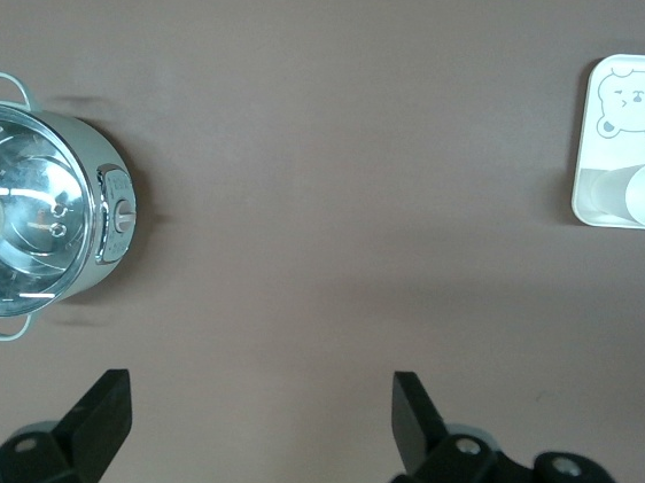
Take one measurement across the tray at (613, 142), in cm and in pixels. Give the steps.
Physical size ≈ 22.4 cm
Opposite edges: (612, 55), (612, 227)
Apparent size = 227 − 55 = 172 px
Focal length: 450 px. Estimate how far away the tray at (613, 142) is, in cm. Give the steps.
Distance from the camera = focal length × physical size / apparent size = 450 × 22.4 / 172 = 58.6 cm
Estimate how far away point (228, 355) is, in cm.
64.3
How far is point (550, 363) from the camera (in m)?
0.624
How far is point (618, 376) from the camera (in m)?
0.622
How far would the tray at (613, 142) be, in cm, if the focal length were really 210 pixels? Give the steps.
Distance from the camera = focal length × physical size / apparent size = 210 × 22.4 / 172 = 27.3 cm
